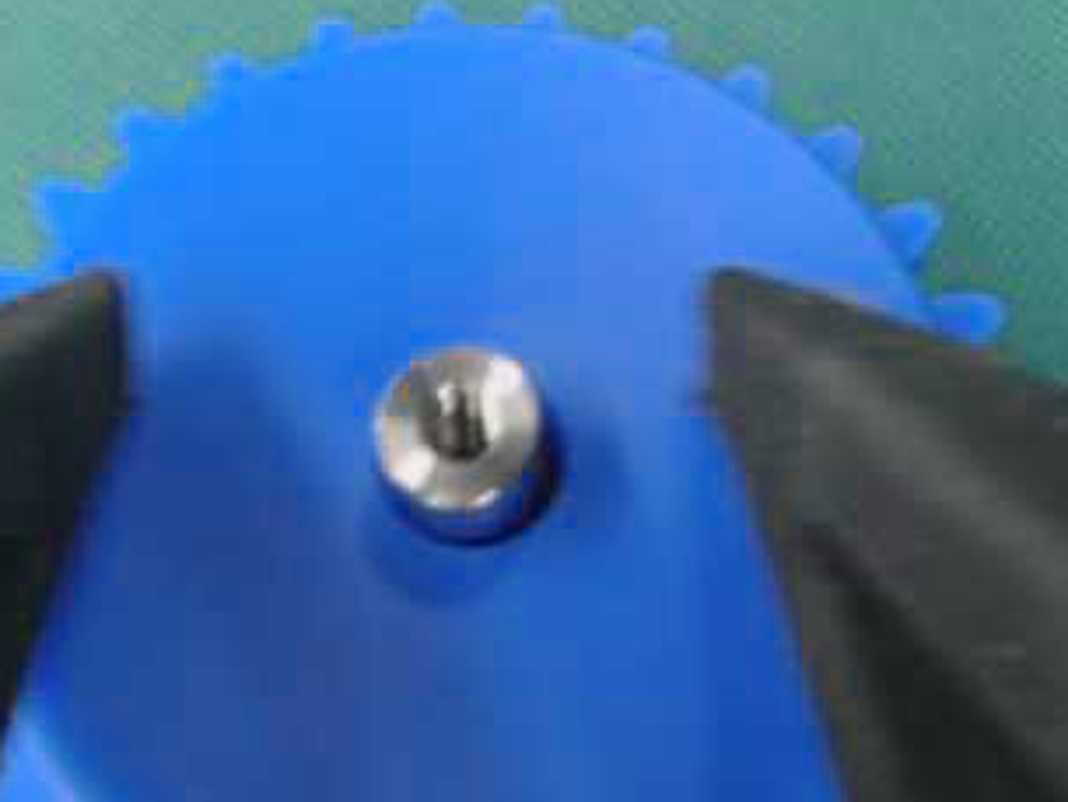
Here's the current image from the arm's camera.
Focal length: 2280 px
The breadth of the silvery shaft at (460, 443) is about 1.1 centimetres.
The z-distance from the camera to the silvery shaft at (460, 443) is 15.0 centimetres.
